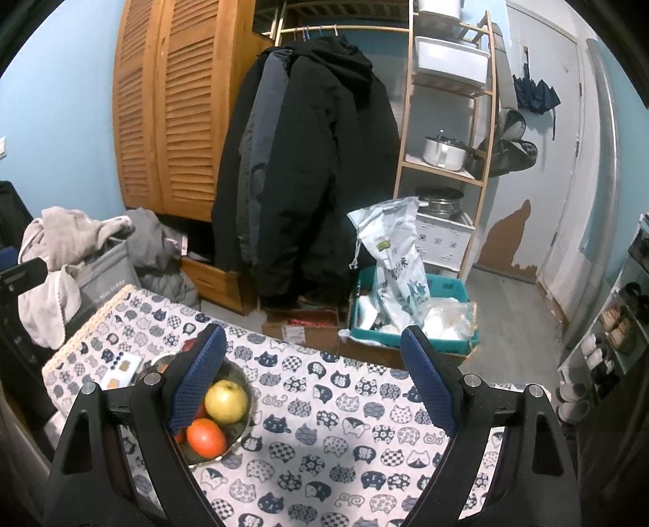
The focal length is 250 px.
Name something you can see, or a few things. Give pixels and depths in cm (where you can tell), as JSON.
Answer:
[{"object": "grey floor", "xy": [507, 300], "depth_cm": 122.6}, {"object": "wooden shelf rack", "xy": [446, 134]}, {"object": "teal crate", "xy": [410, 320]}]

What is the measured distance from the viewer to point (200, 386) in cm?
8.0

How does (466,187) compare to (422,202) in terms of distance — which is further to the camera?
(466,187)

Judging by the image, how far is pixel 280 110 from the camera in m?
0.56

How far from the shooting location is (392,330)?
0.62m

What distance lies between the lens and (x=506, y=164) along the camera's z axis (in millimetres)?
614

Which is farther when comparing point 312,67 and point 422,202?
point 422,202

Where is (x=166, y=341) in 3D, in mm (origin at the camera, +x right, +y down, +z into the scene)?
(-338, 182, 483)

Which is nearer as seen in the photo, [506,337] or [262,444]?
[262,444]

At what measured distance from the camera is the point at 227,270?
0.79m

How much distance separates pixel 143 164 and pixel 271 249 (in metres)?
0.76

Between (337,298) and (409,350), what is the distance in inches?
34.96

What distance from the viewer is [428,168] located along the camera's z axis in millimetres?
686

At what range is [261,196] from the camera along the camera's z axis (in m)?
0.64

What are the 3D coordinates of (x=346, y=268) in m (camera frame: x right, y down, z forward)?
(0.093, 0.017, 0.707)

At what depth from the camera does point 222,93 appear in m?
0.59

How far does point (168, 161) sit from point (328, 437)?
1.00 m

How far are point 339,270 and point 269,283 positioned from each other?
0.674 ft
